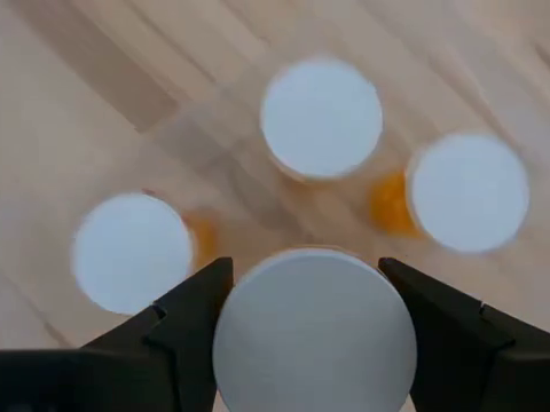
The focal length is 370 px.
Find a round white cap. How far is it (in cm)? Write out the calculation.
Pixel: (133, 246)
Endpoints: (79, 286), (179, 215)
Span in the image = sqrt((179 - 79)^2 + (286 - 215)^2) = 123 px
Real span ≈ 4.6 cm
Distance = focal length * real span / span in the image = 370 * 4.6 / 123 = 13.8 cm
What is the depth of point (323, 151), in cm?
14.1
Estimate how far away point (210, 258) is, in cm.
19.5
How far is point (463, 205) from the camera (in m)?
0.141
